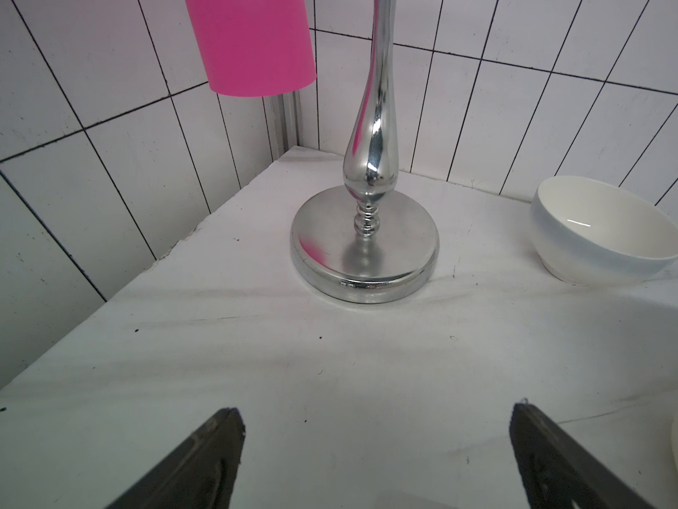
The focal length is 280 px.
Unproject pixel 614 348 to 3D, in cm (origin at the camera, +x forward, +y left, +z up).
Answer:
(21.1, -22.3, -7.2)

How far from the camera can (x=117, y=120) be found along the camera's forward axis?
0.254 m

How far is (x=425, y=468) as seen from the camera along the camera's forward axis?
0.161m

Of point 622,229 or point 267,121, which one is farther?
point 267,121

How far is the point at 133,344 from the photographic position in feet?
0.697

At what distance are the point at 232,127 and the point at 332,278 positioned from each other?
257 mm

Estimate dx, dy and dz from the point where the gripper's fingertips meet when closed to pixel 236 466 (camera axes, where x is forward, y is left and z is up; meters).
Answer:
(0.001, 0.042, -0.014)

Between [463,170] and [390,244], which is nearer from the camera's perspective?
[390,244]

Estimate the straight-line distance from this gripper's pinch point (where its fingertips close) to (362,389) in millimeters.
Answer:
103

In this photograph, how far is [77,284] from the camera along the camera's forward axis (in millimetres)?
256

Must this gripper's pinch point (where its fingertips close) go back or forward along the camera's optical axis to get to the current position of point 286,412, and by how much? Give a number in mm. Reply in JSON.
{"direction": "forward", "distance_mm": 87}

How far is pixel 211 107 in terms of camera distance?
13.50 inches

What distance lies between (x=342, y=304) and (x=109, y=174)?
0.727ft

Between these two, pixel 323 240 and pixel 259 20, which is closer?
pixel 259 20

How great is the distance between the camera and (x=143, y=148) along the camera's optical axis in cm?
28.1

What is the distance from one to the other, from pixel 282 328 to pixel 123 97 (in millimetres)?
224

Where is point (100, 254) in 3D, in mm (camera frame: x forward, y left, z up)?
(267, 204, 0)

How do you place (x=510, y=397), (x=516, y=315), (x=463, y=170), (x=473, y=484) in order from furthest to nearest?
1. (x=463, y=170)
2. (x=516, y=315)
3. (x=510, y=397)
4. (x=473, y=484)

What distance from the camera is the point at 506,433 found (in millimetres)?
172

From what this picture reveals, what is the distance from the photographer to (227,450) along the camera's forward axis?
0.298 feet

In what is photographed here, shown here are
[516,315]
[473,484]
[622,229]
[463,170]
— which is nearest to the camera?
[473,484]

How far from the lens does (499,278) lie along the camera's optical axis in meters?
0.263

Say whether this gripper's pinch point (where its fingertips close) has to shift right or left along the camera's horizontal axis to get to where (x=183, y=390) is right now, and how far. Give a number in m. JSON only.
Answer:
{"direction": "left", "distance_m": 0.106}

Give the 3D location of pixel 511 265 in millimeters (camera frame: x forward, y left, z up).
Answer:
(275, -176, -11)

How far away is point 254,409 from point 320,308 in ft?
0.270

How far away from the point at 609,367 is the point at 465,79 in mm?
327

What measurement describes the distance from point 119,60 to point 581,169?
51.1cm
